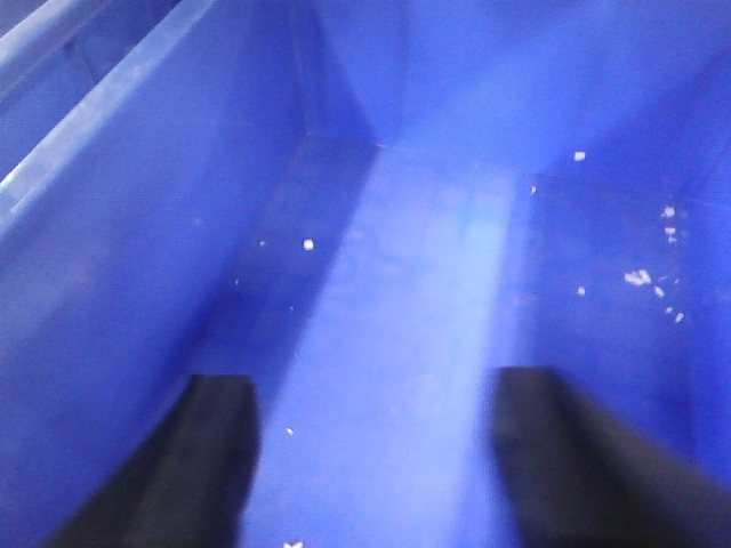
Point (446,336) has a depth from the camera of 37.4 centimeters.
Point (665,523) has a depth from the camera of 6.5 centimeters.
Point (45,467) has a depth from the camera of 25.9 centimeters.
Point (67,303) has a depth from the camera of 25.2 centimeters.
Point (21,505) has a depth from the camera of 24.8 centimeters.
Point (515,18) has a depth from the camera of 38.4 centimeters.
